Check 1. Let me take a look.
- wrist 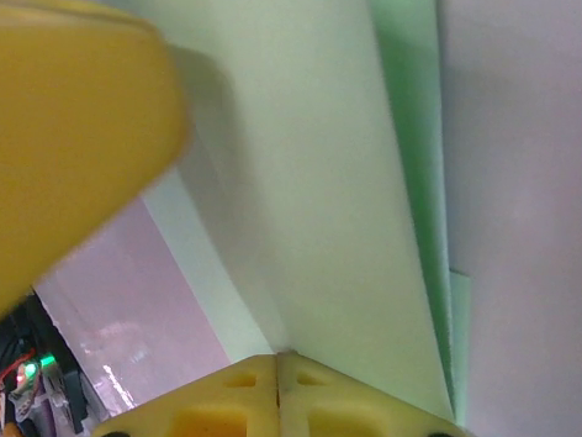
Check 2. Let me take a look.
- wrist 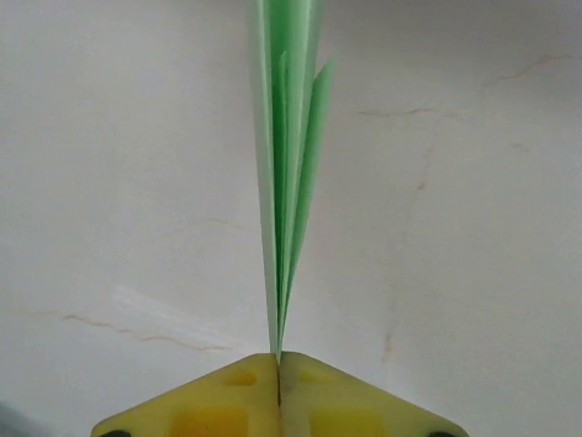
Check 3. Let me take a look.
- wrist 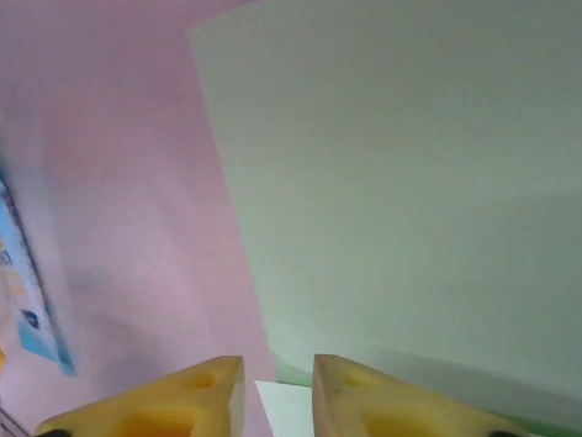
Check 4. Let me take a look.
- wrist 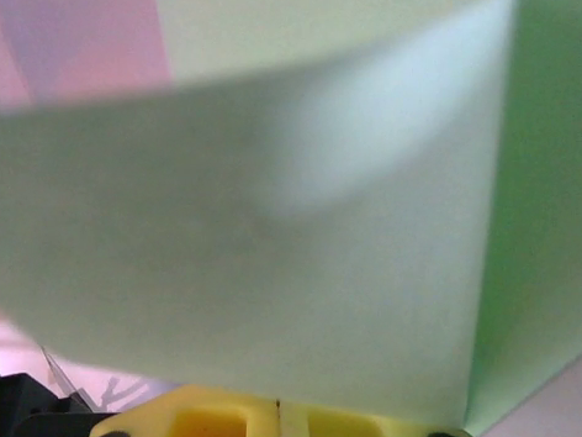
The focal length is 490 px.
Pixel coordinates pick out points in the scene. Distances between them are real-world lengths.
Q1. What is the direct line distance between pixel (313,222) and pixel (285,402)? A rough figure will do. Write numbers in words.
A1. Three centimetres.

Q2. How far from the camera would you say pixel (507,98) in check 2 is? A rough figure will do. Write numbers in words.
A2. Twenty-two centimetres.

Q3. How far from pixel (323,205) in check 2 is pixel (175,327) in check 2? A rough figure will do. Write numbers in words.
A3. Ten centimetres.

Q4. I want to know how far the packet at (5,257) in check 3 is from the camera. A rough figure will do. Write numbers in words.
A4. Thirty centimetres.

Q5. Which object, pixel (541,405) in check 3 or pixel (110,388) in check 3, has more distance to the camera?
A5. Pixel (110,388) in check 3.

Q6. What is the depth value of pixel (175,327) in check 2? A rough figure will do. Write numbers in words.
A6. Twenty-five centimetres.

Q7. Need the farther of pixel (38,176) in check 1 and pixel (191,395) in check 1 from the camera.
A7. Pixel (191,395) in check 1.

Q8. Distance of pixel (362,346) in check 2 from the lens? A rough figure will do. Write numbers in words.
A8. Twenty-three centimetres.

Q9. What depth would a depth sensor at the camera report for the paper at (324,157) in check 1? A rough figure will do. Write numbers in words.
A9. Seven centimetres.

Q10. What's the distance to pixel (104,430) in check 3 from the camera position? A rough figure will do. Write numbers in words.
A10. Six centimetres.

